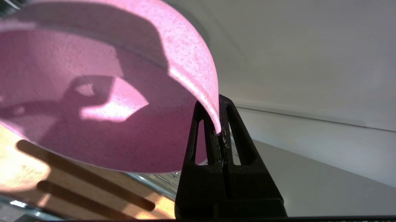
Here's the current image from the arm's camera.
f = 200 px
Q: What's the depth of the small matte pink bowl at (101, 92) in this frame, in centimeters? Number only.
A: 18.3
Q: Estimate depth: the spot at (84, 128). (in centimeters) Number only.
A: 17.8
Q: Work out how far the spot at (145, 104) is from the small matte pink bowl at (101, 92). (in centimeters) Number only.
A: 4.0
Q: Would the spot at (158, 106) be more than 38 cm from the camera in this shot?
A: No.
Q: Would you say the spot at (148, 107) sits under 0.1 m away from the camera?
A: No.
